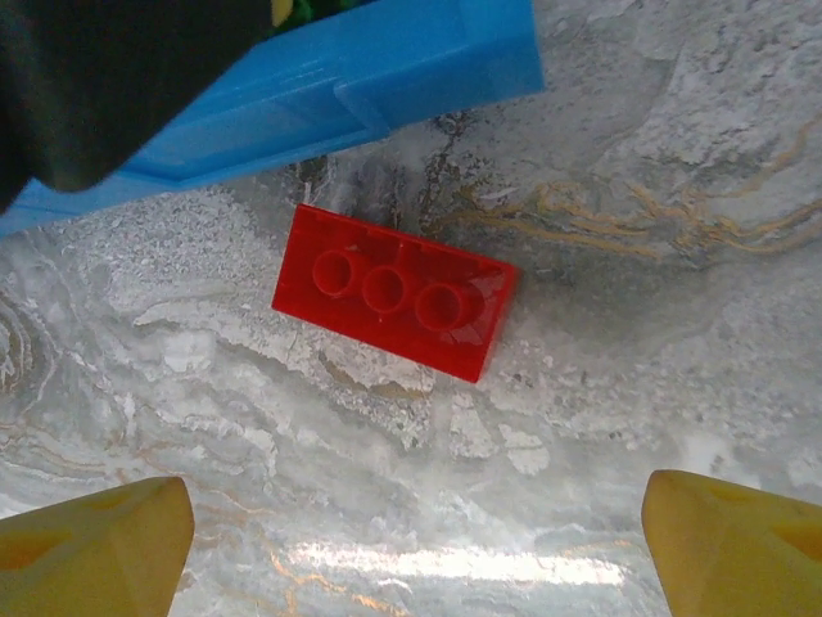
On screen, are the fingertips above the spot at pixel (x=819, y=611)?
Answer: yes
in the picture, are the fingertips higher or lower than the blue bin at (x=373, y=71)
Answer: lower
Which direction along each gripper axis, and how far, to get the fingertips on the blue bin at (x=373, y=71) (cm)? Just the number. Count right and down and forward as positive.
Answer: [-0.9, -7.2, +4.3]
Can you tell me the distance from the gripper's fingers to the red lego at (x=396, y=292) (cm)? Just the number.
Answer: 6.1
